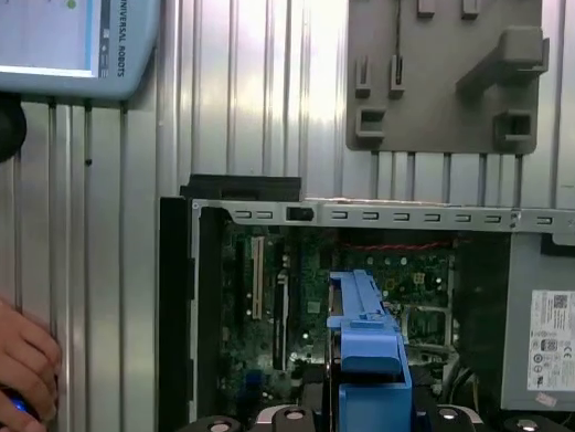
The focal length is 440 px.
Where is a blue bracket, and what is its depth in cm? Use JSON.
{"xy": [375, 400], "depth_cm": 12.7}
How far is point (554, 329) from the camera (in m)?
0.332
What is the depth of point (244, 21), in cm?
47.8
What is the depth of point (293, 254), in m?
0.458
